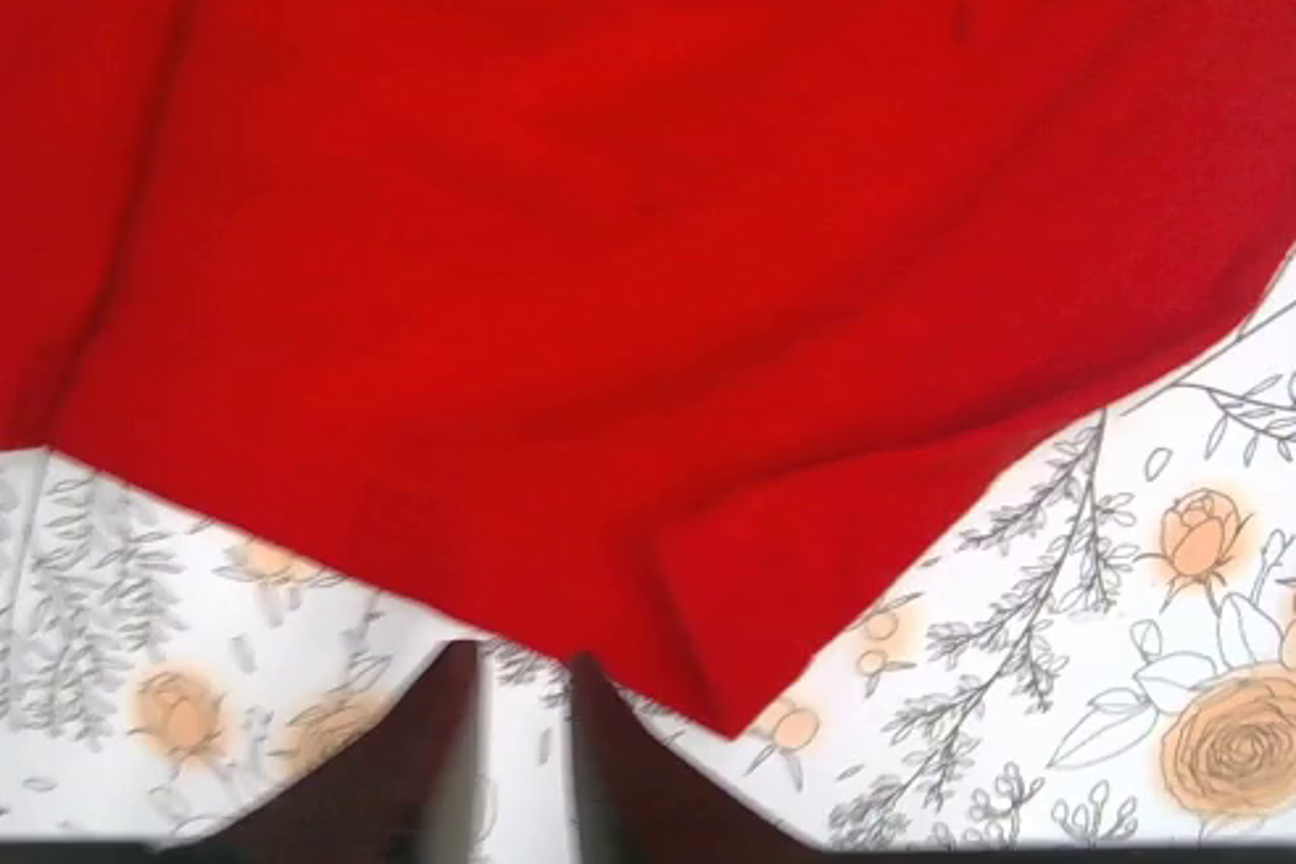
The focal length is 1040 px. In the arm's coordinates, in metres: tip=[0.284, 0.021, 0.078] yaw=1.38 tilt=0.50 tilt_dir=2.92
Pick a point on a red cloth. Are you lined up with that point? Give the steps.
Red cloth: pixel (596, 272)
Going straight down, the gripper lands at: (517, 516)
Offset right in the image ≈ 0.014 m
Offset up in the image ≈ 0.048 m
Image right, in the arm's axes = (cos(yaw), sin(yaw)) = (cos(1.38), sin(1.38)) = (0.190, 0.982)
Image up, in the arm's axes = (-sin(yaw), cos(yaw)) = (-0.982, 0.190)
Move = offset right × image right + offset up × image up = 0.014 × (0.190, 0.982) + 0.048 × (-0.982, 0.190) = (-0.044, 0.023) m
Goal = tip + move = (0.284, 0.021) + (-0.044, 0.023) = (0.240, 0.044) m
Length of the move = √((-0.044)² + 0.023²) = 0.050 m
Lined up (within 0.02 m)? 0.050 ≥ 0.02, so no
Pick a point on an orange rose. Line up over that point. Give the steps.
Orange rose: pixel (1247, 746)
Going straight down, the gripper lands at: (517, 516)
Offset right in the image ≈ 0.165 m
Offset up in the image ≈ -0.057 m
Image right, in the arm's axes = (cos(yaw), sin(yaw)) = (cos(1.38), sin(1.38)) = (0.190, 0.982)
Image up, in the arm's axes = (-sin(yaw), cos(yaw)) = (-0.982, 0.190)
Move = offset right × image right + offset up × image up = 0.165 × (0.190, 0.982) + (-0.057) × (-0.982, 0.190) = (0.087, 0.151) m
Goal = tip + move = (0.284, 0.021) + (0.087, 0.151) = (0.371, 0.172) m
Length of the move = √(0.087² + 0.151²) = 0.174 m
Already lined up (within 0.02 m)? 0.174 ≥ 0.02, so no
